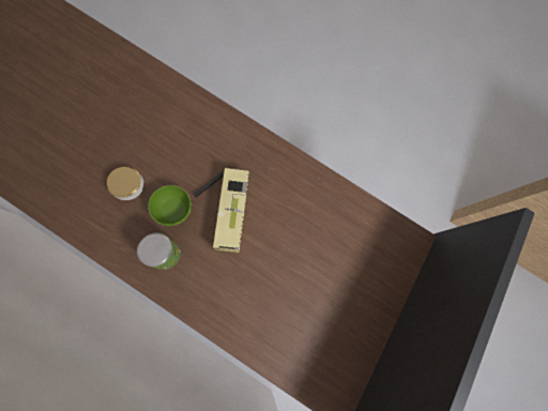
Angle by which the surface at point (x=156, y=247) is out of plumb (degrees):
90 degrees
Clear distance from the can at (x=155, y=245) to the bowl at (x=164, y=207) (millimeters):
29 millimetres
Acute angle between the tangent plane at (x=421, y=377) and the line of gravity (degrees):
0 degrees
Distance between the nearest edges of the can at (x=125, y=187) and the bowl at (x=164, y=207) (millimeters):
49 millimetres
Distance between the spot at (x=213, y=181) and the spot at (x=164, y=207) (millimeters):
145 millimetres
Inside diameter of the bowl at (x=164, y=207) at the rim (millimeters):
99 millimetres
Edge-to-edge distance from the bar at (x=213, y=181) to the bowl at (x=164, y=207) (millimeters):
21 millimetres
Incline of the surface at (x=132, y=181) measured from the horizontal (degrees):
1 degree
